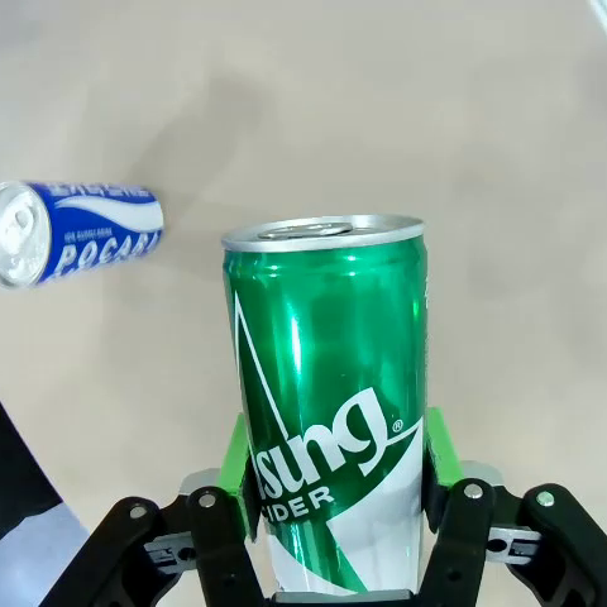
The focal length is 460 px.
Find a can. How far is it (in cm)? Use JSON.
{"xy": [326, 291], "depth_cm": 9.4}
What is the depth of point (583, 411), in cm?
31.8
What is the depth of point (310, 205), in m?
0.294
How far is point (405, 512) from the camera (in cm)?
11.7
